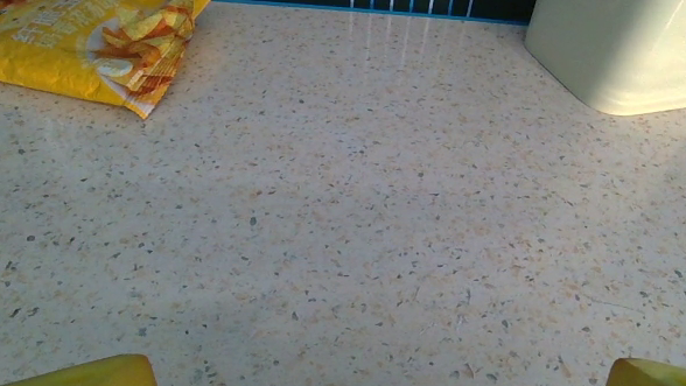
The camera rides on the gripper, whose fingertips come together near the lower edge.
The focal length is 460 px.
Gripper needs to face the orange-yellow packet. What's the shift across and up/down? A rough figure will do.
left by 7 inches / up by 2 inches
How far must I push the gripper forward so the fingertips line up with the orange-yellow packet? A rough figure will do.
9 inches
